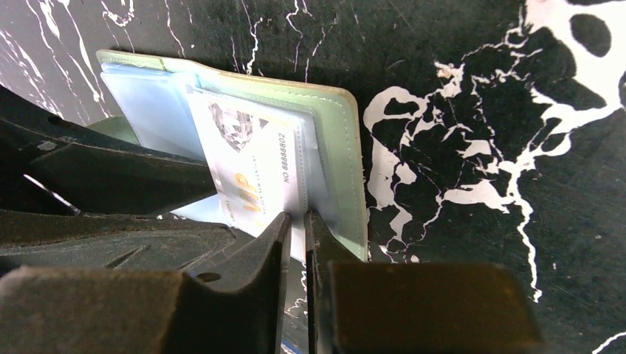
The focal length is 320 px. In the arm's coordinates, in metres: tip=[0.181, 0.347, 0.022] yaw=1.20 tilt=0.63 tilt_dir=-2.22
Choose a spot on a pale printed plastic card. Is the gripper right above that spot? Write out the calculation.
Pale printed plastic card: at (249, 139)
Where the gripper would land: (297, 217)
Gap right in the picture ≈ -0.022 m
Gap up in the picture ≈ 0.035 m
Picture right, in the arm's axes = (cos(yaw), sin(yaw)) = (cos(1.20), sin(1.20)) = (0.362, 0.932)
Picture up, in the arm's axes = (-sin(yaw), cos(yaw)) = (-0.932, 0.362)
Move = gap right · picture right + gap up · picture up = -0.022 · (0.362, 0.932) + 0.035 · (-0.932, 0.362) = (-0.041, -0.008) m
Target = tip + move = (0.181, 0.347) + (-0.041, -0.008) = (0.140, 0.339) m
Distance to move = √((-0.041)² + (-0.008)²) = 0.042 m
Lined up (within 0.02 m)? 0.042 ≥ 0.02, so no
